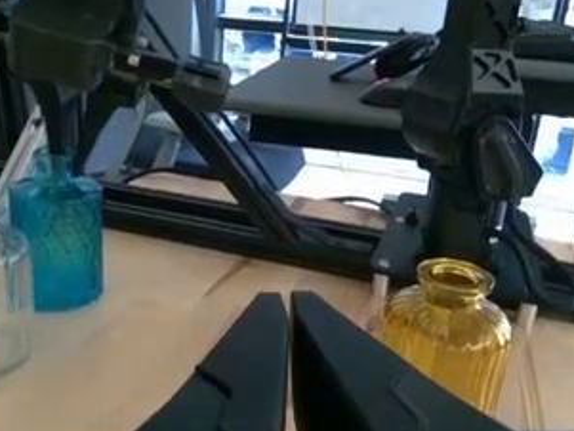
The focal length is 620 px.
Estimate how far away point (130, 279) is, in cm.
48.9
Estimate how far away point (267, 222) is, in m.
0.534
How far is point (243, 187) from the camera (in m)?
0.527
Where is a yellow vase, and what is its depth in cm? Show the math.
Pixel: (443, 325)
Edge pixels: (405, 289), (506, 356)
Apparent size = sqrt((506 - 405)**2 + (356 - 289)**2) = 121 px
Physical size ~ 5.5 cm
Depth = focal length * physical size / apparent size = 620 * 5.5 / 121 = 28.2 cm
